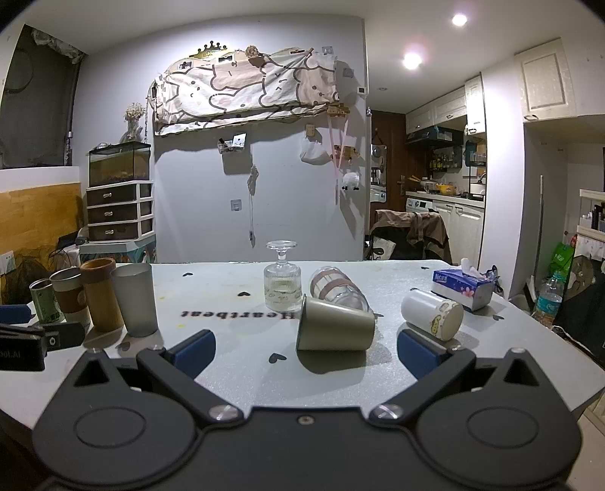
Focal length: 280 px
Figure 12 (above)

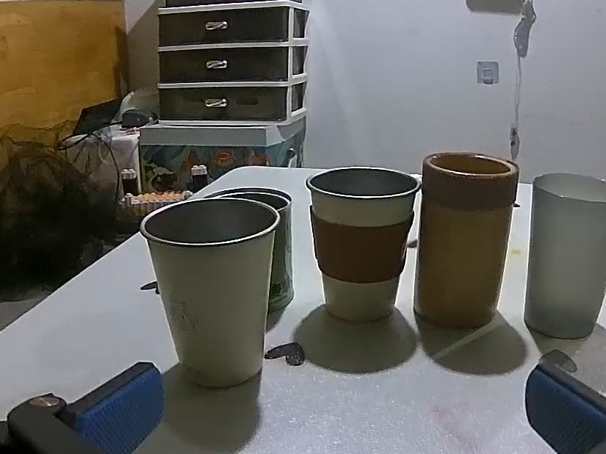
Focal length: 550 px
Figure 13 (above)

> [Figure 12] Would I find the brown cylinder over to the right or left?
left
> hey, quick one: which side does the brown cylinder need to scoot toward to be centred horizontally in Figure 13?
left
